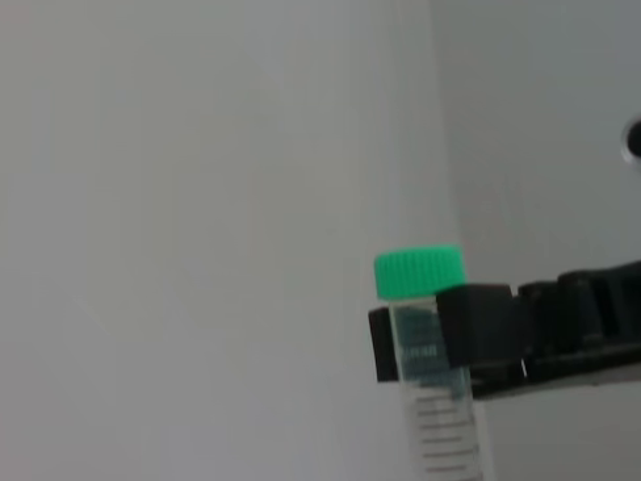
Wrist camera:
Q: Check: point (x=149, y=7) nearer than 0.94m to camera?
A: yes
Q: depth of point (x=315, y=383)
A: 0.486m
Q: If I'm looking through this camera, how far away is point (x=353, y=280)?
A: 0.541m
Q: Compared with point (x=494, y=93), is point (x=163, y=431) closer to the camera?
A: yes
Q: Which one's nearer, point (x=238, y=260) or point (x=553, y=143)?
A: point (x=238, y=260)
